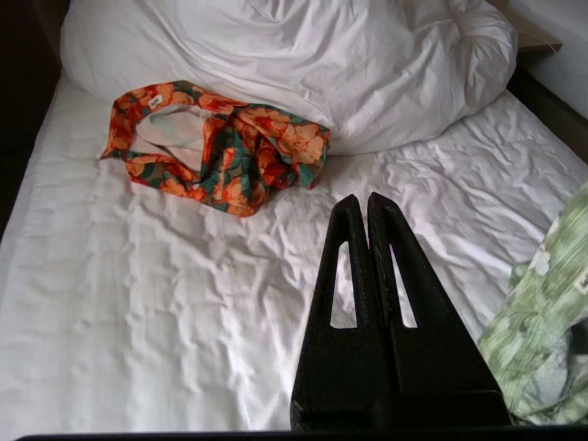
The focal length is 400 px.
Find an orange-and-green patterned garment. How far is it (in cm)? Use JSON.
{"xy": [220, 149], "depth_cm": 70.5}
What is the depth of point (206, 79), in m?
0.803
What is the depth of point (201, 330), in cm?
57.0
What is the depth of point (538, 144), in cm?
89.7
